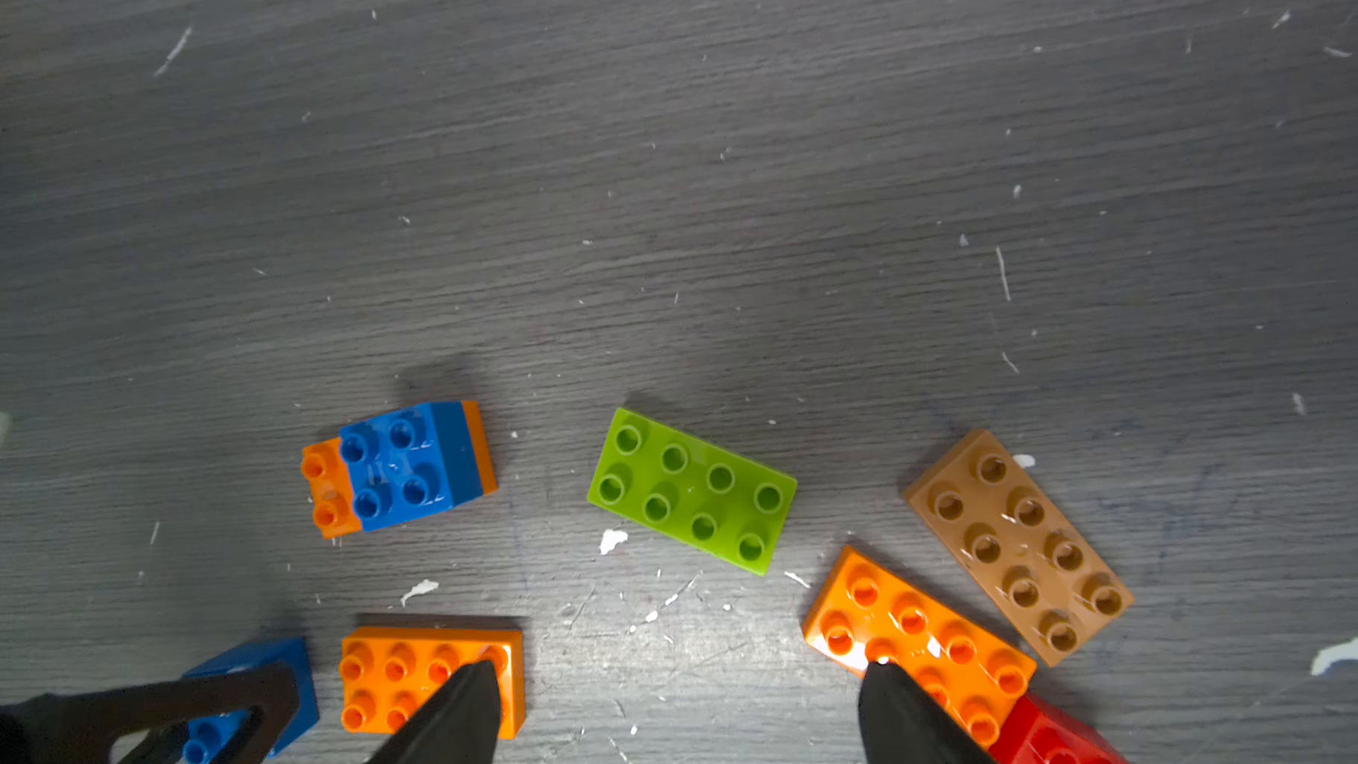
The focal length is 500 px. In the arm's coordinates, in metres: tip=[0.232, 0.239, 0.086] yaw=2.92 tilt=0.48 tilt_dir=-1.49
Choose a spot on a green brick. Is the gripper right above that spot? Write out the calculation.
Green brick: pixel (691, 488)
Where the gripper would land: (729, 568)
Gap right in the picture: about -0.013 m
Gap up in the picture: about 0.024 m
Picture right, in the arm's axes = (cos(yaw), sin(yaw)) = (cos(2.92), sin(2.92)) = (-0.976, 0.220)
Picture up, in the arm's axes = (-sin(yaw), cos(yaw)) = (-0.220, -0.976)
Move = gap right * picture right + gap up * picture up = -0.013 * (-0.976, 0.220) + 0.024 * (-0.220, -0.976) = (0.007, -0.026) m
Goal = tip + move = (0.232, 0.239) + (0.007, -0.026) = (0.239, 0.213) m
Length of the move = sqrt(0.007^2 + (-0.026)^2) = 0.027 m
Lined up (within 0.02 m)? 0.027 >= 0.02, so no
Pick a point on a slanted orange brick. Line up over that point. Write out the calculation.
Slanted orange brick: pixel (918, 639)
Where the gripper would land: (729, 568)
Gap right in the picture: about 0.059 m
Gap up in the picture: about -0.019 m
Picture right, in the arm's axes = (cos(yaw), sin(yaw)) = (cos(2.92), sin(2.92)) = (-0.976, 0.220)
Picture up, in the arm's axes = (-sin(yaw), cos(yaw)) = (-0.220, -0.976)
Move = gap right * picture right + gap up * picture up = 0.059 * (-0.976, 0.220) + (-0.019) * (-0.220, -0.976) = (-0.053, 0.032) m
Goal = tip + move = (0.232, 0.239) + (-0.053, 0.032) = (0.179, 0.271) m
Length of the move = sqrt((-0.053)^2 + 0.032^2) = 0.062 m
Lined up to begin with (within 0.02 m)? 0.062 >= 0.02, so no
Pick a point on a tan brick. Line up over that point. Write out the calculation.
Tan brick: pixel (1021, 547)
Where the gripper would land: (729, 568)
Gap right in the picture: about 0.087 m
Gap up in the picture: about 0.009 m
Picture right, in the arm's axes = (cos(yaw), sin(yaw)) = (cos(2.92), sin(2.92)) = (-0.976, 0.220)
Picture up, in the arm's axes = (-sin(yaw), cos(yaw)) = (-0.220, -0.976)
Move = gap right * picture right + gap up * picture up = 0.087 * (-0.976, 0.220) + 0.009 * (-0.220, -0.976) = (-0.087, 0.010) m
Goal = tip + move = (0.232, 0.239) + (-0.087, 0.010) = (0.145, 0.249) m
Length of the move = sqrt((-0.087)^2 + 0.010^2) = 0.088 m
Lined up to begin with (within 0.02 m)? 0.088 >= 0.02, so no
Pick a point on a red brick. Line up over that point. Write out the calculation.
Red brick: pixel (1068, 763)
Where the gripper would land: (729, 568)
Gap right in the picture: about 0.096 m
Gap up in the picture: about -0.044 m
Picture right, in the arm's axes = (cos(yaw), sin(yaw)) = (cos(2.92), sin(2.92)) = (-0.976, 0.220)
Picture up, in the arm's axes = (-sin(yaw), cos(yaw)) = (-0.220, -0.976)
Move = gap right * picture right + gap up * picture up = 0.096 * (-0.976, 0.220) + (-0.044) * (-0.220, -0.976) = (-0.084, 0.064) m
Goal = tip + move = (0.232, 0.239) + (-0.084, 0.064) = (0.148, 0.303) m
Length of the move = sqrt((-0.084)^2 + 0.064^2) = 0.106 m
Lined up to begin with (within 0.02 m)? 0.106 >= 0.02, so no
